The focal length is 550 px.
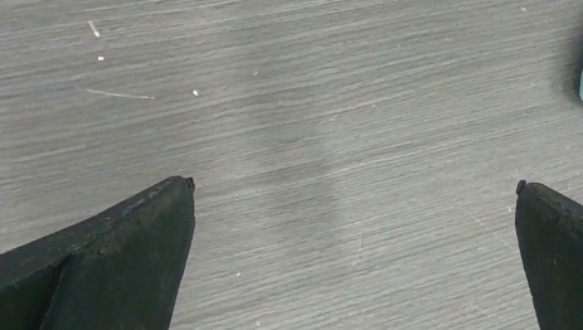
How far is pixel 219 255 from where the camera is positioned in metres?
0.322

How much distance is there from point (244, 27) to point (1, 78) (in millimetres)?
135

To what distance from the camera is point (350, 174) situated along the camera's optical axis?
0.332 m

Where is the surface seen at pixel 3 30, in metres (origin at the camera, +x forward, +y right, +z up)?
(0.316, -0.158, 0.075)

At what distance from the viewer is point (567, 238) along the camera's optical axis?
0.348 feet

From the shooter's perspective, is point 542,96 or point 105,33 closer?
point 105,33

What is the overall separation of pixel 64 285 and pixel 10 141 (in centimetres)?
25.2

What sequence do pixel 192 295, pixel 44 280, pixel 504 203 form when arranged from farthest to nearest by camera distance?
1. pixel 504 203
2. pixel 192 295
3. pixel 44 280

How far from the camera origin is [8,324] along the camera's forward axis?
0.259 ft

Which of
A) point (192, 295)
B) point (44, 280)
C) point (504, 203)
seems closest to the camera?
point (44, 280)

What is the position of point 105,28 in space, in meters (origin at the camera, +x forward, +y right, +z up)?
(0.322, -0.106, 0.079)

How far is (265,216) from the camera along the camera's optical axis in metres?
0.326

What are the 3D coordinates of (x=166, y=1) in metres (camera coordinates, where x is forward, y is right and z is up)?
(0.326, -0.073, 0.097)

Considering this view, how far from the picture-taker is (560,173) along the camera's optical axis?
346 mm

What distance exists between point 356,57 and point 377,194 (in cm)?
8.6

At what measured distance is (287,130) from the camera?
0.329m

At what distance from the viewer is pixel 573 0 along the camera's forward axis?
1.161ft

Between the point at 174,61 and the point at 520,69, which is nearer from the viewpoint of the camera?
the point at 174,61

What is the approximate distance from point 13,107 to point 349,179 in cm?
19.1

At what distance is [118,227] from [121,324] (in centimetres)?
1.9

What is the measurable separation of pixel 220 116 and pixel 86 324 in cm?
23.4

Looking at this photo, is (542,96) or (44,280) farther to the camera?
(542,96)

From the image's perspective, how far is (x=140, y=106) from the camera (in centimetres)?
32.2
